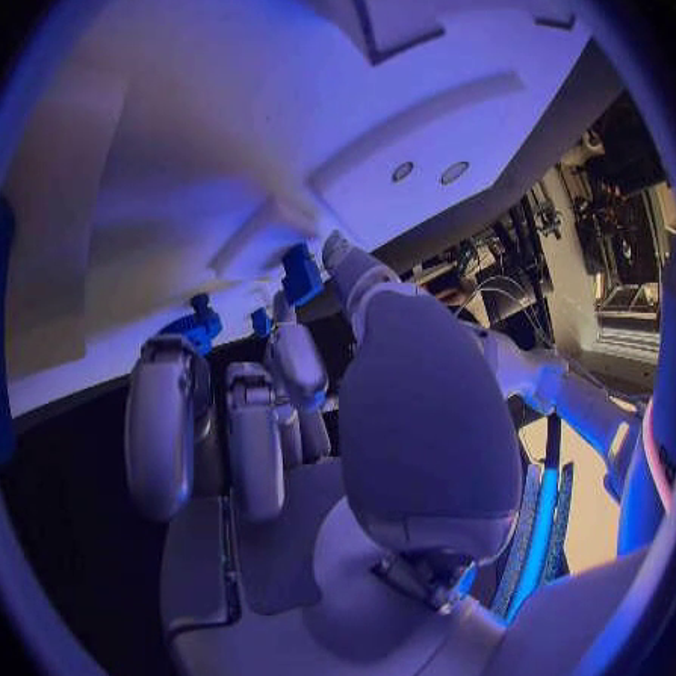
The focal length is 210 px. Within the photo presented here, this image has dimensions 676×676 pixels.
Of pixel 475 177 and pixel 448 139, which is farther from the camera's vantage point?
pixel 475 177

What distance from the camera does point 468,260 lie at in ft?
3.792

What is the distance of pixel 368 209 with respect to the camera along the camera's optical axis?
117 millimetres

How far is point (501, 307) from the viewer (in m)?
1.083

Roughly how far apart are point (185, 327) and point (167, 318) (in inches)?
0.63

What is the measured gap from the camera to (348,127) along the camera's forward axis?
0.064 m

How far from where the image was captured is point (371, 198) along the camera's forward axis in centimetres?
10.7

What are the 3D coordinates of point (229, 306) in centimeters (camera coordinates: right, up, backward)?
(-9.9, 2.4, -16.9)

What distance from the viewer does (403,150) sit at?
2.97 inches

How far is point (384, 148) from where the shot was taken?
7.2cm

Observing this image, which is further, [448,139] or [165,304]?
[165,304]

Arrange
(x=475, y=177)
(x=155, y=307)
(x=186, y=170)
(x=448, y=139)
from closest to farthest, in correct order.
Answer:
1. (x=186, y=170)
2. (x=448, y=139)
3. (x=155, y=307)
4. (x=475, y=177)

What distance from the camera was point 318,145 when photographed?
67mm

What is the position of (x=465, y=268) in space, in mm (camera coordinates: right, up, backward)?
(869, 384, -1210)

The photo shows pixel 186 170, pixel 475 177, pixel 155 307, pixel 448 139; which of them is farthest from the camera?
pixel 475 177

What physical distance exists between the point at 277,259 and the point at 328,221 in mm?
38

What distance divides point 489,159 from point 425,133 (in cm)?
9.3

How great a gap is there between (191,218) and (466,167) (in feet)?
0.535

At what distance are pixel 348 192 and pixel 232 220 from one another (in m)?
0.057

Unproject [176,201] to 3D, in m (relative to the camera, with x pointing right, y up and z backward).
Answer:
(-0.058, 0.040, -0.054)

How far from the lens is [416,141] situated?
7.2 centimetres

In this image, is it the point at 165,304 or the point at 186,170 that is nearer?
the point at 186,170

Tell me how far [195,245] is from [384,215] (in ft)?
0.405
